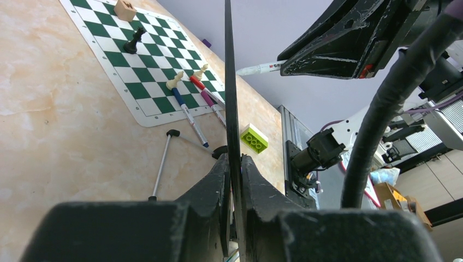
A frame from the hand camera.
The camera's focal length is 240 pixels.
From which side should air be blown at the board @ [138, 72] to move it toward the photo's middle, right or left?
left
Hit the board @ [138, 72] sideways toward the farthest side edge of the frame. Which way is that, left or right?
right
